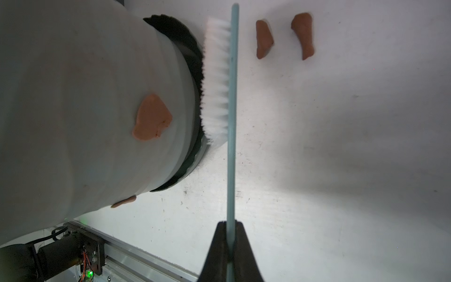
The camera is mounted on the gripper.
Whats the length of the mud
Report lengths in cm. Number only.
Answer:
3.9
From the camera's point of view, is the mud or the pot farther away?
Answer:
mud
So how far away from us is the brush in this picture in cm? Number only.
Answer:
7.8
